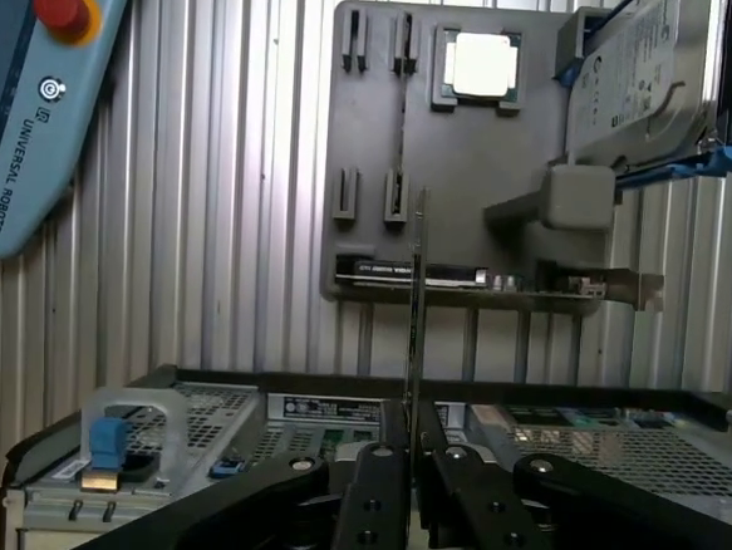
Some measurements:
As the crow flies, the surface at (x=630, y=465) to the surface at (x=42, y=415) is 40.8 cm.
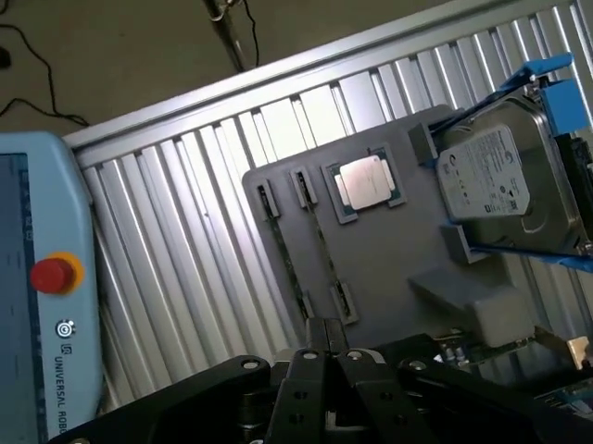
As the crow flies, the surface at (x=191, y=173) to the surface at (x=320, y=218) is 13.1 cm.
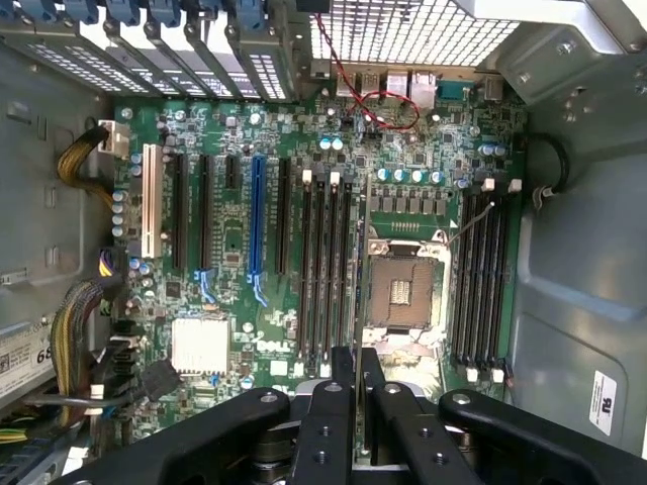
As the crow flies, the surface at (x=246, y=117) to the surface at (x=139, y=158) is 8.8 cm.
